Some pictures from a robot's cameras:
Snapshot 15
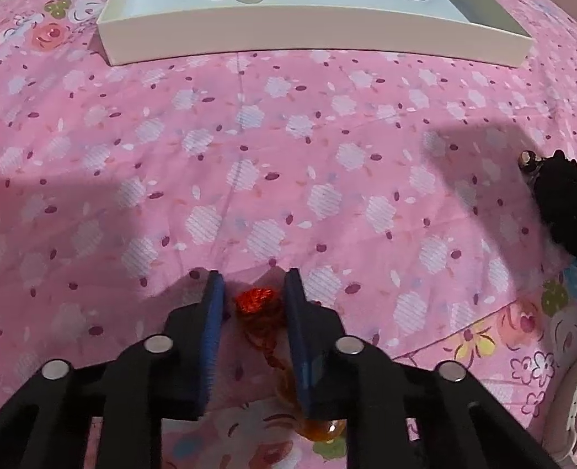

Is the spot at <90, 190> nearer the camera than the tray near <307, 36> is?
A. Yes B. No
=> A.
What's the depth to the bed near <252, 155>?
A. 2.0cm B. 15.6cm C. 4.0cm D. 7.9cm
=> B.
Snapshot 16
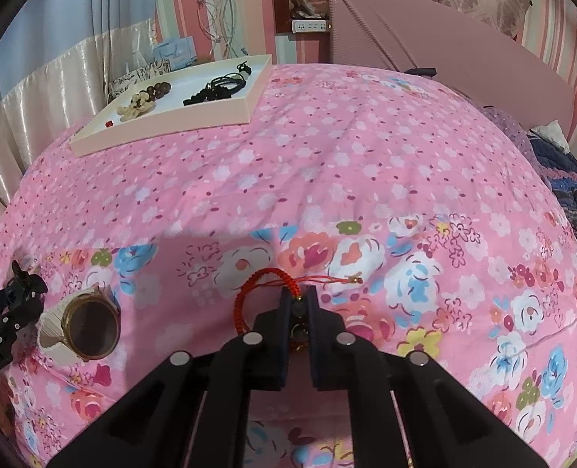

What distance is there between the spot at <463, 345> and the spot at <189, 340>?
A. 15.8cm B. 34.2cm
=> A.
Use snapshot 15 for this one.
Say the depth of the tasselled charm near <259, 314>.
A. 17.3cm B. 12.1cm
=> B.
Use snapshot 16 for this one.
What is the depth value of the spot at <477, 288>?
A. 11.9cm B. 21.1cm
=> A.
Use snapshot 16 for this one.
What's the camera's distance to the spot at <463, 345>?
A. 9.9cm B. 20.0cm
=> A.
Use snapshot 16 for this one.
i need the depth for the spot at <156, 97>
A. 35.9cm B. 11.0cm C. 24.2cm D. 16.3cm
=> A.
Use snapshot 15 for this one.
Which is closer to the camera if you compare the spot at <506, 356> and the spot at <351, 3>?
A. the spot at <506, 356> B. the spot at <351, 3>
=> A.
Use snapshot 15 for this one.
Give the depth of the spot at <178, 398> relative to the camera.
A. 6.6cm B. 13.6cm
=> A.
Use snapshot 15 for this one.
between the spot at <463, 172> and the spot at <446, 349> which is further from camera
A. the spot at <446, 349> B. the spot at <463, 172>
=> B.
